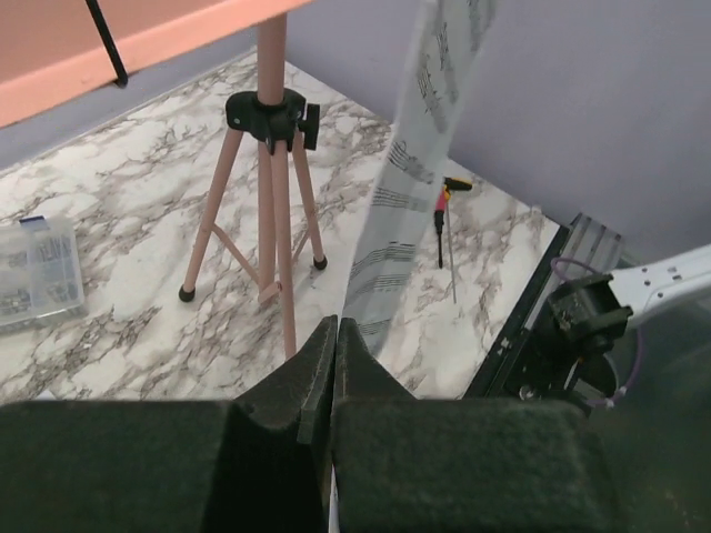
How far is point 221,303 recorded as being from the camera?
576mm

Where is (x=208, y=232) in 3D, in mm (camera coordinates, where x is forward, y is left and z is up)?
(455, 158, 41)

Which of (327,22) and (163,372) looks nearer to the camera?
(163,372)

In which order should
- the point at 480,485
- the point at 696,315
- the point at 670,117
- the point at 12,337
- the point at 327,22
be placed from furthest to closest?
the point at 327,22, the point at 696,315, the point at 670,117, the point at 12,337, the point at 480,485

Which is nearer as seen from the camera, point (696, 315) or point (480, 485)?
point (480, 485)

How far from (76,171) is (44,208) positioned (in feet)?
0.260

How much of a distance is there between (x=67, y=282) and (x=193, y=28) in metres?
0.467

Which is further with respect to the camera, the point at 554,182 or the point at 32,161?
the point at 554,182

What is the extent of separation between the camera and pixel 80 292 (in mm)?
512

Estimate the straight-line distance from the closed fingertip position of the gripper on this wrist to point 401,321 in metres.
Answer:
0.468

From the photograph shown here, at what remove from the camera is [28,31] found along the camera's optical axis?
13.7 cm

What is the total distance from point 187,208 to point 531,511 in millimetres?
689

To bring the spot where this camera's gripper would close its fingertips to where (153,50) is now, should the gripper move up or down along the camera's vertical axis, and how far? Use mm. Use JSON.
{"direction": "up", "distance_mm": 97}

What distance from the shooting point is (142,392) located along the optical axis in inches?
19.50

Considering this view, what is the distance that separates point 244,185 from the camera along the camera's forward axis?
698 mm

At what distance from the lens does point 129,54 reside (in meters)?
0.149

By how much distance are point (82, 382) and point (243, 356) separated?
0.179 m

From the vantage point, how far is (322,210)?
699 millimetres

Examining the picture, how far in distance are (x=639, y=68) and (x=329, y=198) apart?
479 mm

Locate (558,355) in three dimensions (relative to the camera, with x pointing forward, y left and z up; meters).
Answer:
(0.582, -0.267, -0.113)

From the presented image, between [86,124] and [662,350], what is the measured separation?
97.6 centimetres

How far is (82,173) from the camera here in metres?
0.653

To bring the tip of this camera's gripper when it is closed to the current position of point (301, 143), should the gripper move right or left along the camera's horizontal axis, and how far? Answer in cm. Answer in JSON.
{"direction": "left", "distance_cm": 4.2}

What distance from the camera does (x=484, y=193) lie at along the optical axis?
2.599 feet

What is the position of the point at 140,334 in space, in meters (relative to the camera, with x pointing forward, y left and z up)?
(0.532, 0.269, -0.077)

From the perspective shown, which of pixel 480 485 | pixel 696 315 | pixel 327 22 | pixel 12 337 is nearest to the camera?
pixel 480 485

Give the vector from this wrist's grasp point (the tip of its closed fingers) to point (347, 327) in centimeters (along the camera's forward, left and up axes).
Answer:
(-1.7, -0.3, 0.2)
